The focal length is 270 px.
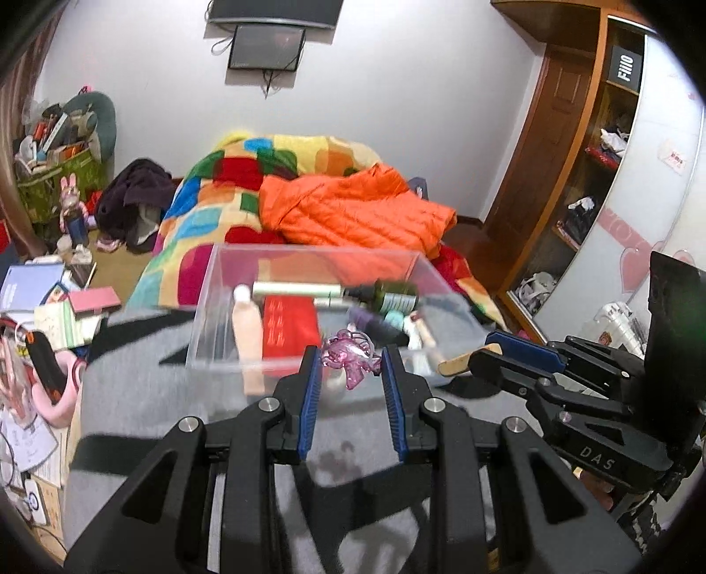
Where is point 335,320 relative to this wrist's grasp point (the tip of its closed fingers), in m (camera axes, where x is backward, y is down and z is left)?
(-0.190, 0.008, 0.022)

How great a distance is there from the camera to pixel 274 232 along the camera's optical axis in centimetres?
58.9

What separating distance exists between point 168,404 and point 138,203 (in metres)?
0.786

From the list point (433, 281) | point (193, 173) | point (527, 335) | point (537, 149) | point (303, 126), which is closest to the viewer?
point (433, 281)

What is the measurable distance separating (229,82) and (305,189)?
1.212 m

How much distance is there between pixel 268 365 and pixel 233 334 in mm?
124

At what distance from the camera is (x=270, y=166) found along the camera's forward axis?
76.3 centimetres

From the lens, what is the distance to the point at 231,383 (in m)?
0.170

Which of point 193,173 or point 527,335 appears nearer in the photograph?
point 193,173

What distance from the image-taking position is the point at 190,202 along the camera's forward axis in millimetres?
635

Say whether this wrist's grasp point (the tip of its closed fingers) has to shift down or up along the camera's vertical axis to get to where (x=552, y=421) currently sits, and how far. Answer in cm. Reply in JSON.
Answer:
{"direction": "down", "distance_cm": 2.6}

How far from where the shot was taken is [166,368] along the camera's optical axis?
0.658 ft

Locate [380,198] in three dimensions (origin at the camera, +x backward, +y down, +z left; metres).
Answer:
(-0.710, -0.237, -0.074)

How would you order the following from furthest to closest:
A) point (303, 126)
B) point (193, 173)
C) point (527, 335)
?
1. point (303, 126)
2. point (527, 335)
3. point (193, 173)

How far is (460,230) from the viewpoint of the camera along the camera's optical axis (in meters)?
2.296

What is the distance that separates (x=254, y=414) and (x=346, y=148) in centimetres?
95.8

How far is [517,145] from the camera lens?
1.835 meters

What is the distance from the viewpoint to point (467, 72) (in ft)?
4.562

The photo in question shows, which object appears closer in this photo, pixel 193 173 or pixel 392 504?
pixel 392 504

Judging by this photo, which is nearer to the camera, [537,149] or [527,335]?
[527,335]

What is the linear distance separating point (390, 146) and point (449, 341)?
5.817 ft

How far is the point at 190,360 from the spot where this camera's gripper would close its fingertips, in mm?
109

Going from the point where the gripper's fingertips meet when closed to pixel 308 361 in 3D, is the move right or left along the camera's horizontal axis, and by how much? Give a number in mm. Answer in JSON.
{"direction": "left", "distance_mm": 18}

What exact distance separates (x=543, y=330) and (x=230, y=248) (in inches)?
61.29

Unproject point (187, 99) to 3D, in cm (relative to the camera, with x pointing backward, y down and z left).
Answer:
(-107.5, -108.2, 96.7)

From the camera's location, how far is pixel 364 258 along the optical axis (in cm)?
32.7

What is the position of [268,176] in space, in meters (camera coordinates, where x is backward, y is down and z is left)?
(-0.723, -0.318, 0.250)
